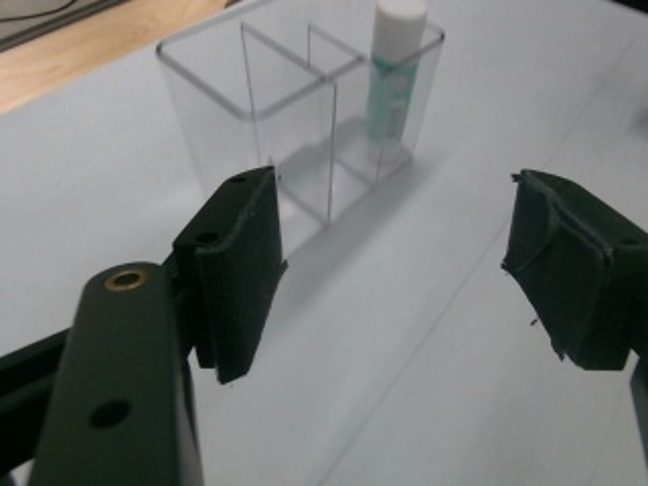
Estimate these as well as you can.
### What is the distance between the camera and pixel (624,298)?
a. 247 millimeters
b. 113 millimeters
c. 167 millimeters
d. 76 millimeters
d

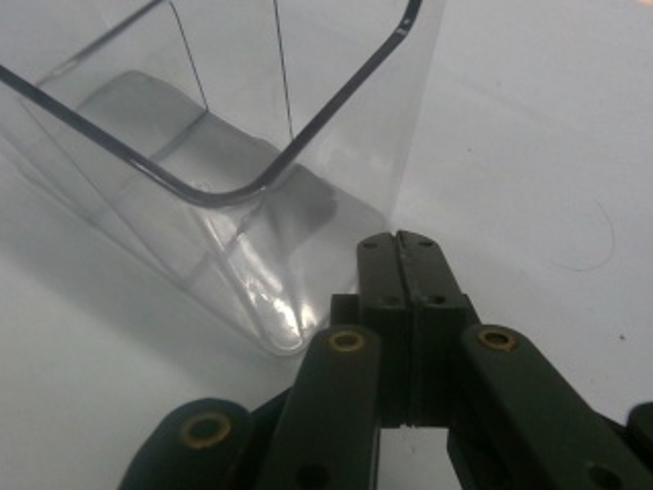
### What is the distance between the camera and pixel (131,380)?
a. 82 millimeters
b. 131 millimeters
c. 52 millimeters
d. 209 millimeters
b

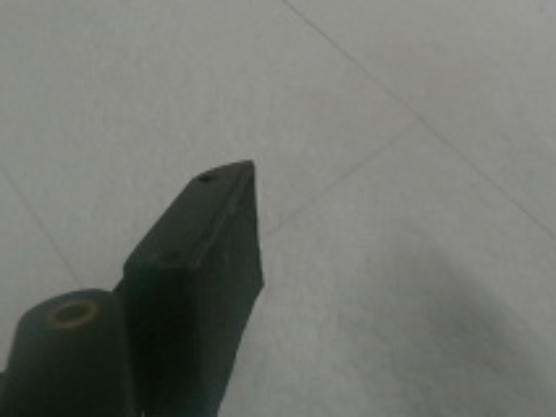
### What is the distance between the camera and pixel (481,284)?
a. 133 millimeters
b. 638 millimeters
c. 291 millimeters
a

